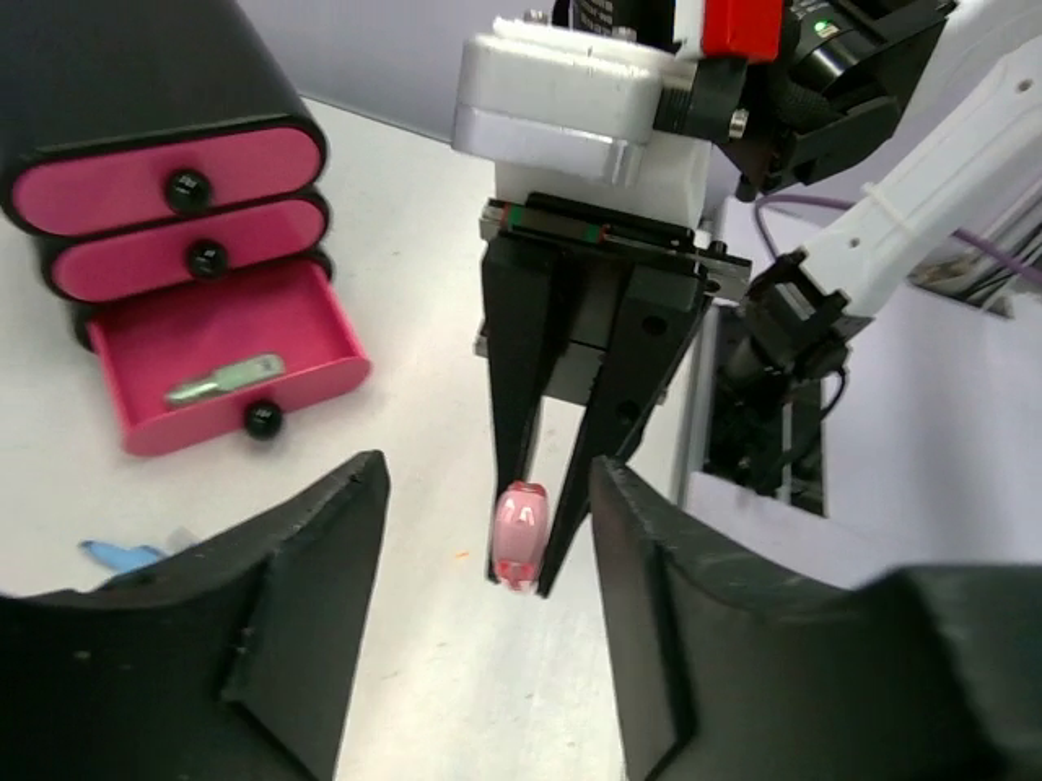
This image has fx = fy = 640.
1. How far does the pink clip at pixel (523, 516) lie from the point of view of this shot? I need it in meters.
approx. 0.170m
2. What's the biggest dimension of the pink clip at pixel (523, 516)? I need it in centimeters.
approx. 3.0cm
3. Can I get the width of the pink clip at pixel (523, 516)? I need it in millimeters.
approx. 15mm
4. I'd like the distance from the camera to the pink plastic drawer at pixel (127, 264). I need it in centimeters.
approx. 42.6cm
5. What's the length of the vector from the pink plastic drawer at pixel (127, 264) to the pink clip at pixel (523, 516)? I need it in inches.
approx. 15.1in
